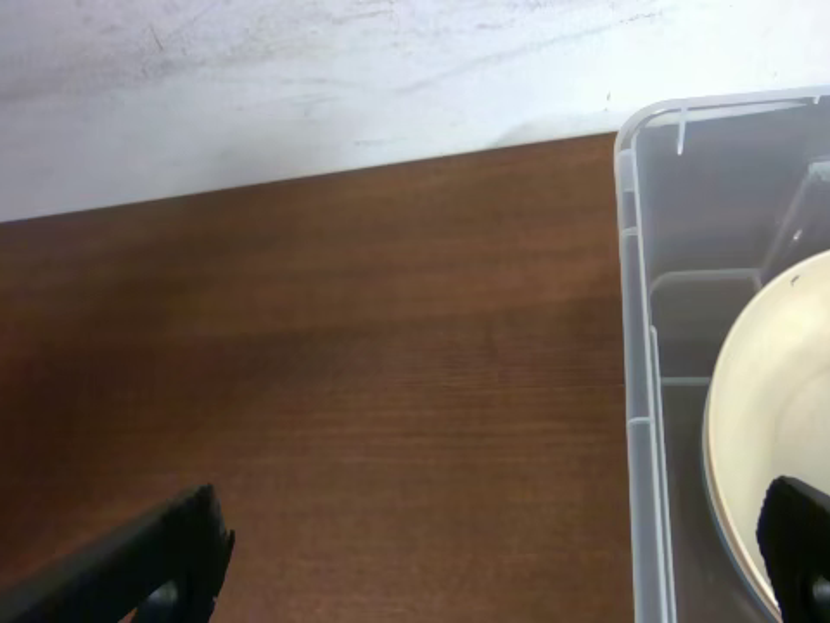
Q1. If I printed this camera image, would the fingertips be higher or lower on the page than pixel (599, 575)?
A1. In the camera image, the fingertips appear higher than pixel (599, 575).

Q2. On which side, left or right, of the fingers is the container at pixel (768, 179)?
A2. The answer is right.

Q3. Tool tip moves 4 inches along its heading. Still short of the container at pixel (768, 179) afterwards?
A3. Yes.

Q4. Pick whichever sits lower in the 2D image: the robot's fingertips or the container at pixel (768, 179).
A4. The robot's fingertips are lower in the 2D image.

